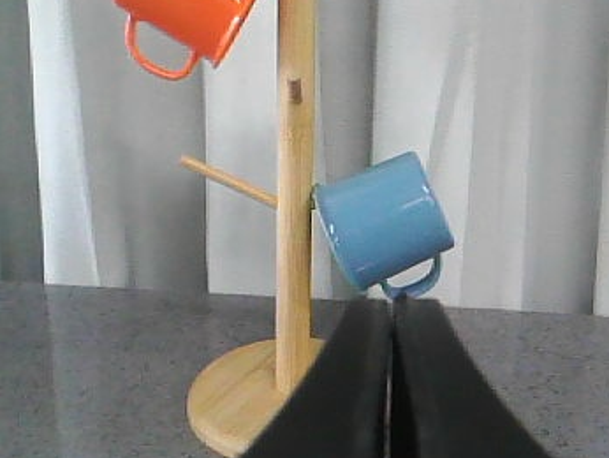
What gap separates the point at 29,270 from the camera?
77.7cm

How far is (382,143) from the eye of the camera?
2.185ft

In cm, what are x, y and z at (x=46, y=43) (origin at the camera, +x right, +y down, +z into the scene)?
(-19.2, -14.0, 66.4)

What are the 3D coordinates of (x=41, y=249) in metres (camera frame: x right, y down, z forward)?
(-0.222, 0.016, 0.769)

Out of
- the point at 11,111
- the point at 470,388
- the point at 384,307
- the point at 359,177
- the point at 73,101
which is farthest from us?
the point at 11,111

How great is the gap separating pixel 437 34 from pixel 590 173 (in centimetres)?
16.9

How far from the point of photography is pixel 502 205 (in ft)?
2.197

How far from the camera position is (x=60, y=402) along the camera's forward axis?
0.588 meters

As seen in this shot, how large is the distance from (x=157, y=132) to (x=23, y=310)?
6.72 inches

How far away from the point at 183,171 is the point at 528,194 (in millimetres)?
284

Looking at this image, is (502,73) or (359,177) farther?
(502,73)

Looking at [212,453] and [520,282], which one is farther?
[520,282]

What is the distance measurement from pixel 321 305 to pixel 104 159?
0.209 metres

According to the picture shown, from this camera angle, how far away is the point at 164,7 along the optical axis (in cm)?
46.4

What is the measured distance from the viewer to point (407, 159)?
0.524 m

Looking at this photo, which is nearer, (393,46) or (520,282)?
(393,46)

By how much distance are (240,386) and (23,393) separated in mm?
139

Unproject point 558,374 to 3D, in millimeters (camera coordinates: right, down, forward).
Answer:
(180, 103, 612)

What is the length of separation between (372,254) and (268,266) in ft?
0.714

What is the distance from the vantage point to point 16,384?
0.607 metres

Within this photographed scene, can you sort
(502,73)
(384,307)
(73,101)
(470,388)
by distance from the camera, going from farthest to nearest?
(73,101), (502,73), (384,307), (470,388)

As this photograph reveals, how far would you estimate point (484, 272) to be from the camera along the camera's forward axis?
695 millimetres

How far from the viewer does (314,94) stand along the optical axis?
50.6 centimetres
